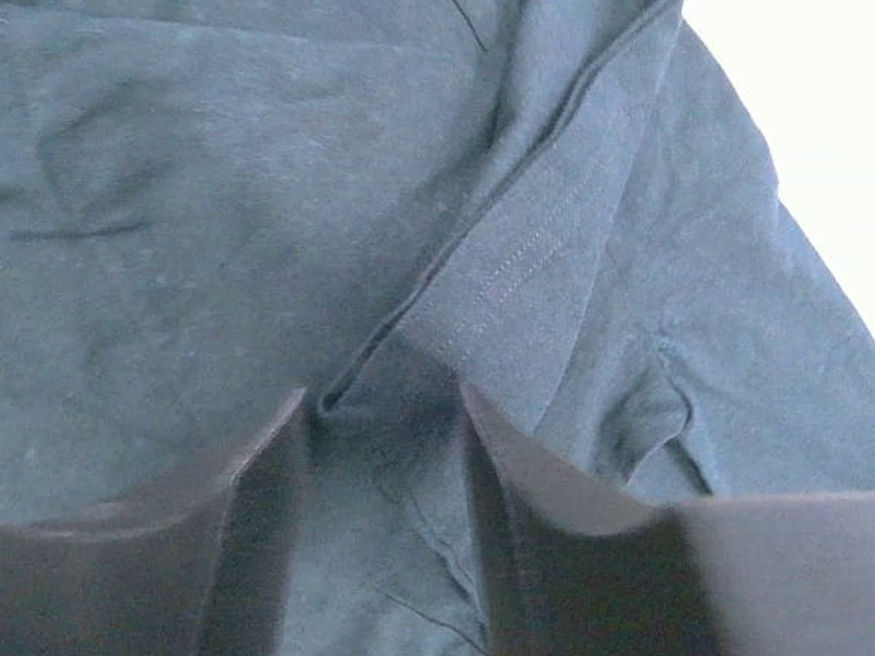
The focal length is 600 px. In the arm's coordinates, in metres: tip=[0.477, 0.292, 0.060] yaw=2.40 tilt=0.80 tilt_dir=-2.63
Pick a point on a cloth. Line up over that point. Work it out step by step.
Cloth: pixel (216, 182)
Spot straight below the gripper: (364, 383)
Offset right in the image ≈ -0.036 m
Offset up in the image ≈ 0.056 m
Image right, in the arm's axes = (cos(yaw), sin(yaw)) = (cos(2.40), sin(2.40)) = (-0.737, 0.675)
Image up, in the arm's axes = (-sin(yaw), cos(yaw)) = (-0.675, -0.737)
Move = offset right · image right + offset up · image up = -0.036 · (-0.737, 0.675) + 0.056 · (-0.675, -0.737) = (-0.011, -0.066) m
Target = tip + move = (0.477, 0.292) + (-0.011, -0.066) = (0.466, 0.226) m
Distance to move = √((-0.011)² + (-0.066)²) = 0.067 m
Lined up already (within 0.02 m)? 0.067 ≥ 0.02, so no
